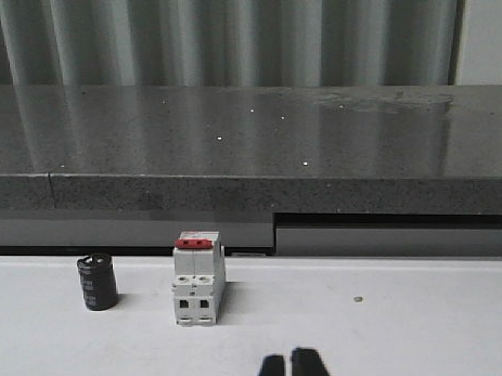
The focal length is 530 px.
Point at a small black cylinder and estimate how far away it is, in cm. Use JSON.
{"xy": [95, 270], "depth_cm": 47.9}
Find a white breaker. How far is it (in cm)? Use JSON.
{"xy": [198, 255], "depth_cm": 45.6}
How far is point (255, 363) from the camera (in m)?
0.426
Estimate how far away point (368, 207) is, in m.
0.548
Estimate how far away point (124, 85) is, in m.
1.085
